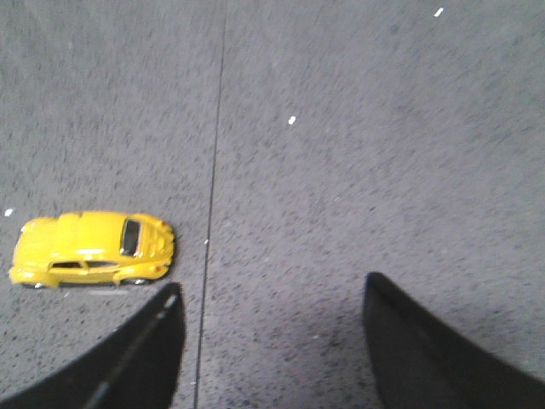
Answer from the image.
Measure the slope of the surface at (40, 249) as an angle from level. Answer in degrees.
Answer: 22
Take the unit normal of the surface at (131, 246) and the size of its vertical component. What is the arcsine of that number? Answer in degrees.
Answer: 56
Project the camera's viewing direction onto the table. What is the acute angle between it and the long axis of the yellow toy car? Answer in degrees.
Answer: 88
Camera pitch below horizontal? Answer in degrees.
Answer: 60
